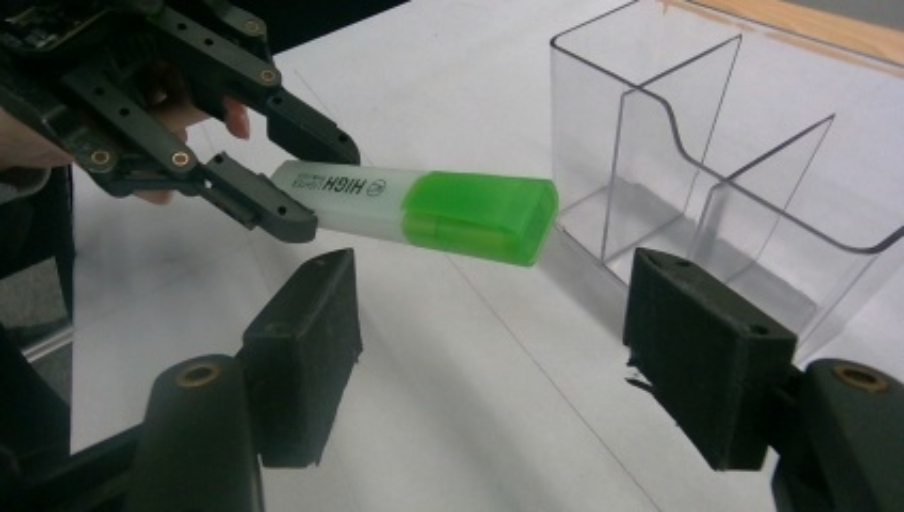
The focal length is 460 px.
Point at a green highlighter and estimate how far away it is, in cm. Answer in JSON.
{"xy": [480, 216], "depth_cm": 12.7}
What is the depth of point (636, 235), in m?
0.197
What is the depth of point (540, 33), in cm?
40.5
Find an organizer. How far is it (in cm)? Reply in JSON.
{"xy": [730, 124], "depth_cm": 19.4}
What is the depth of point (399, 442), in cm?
19.2
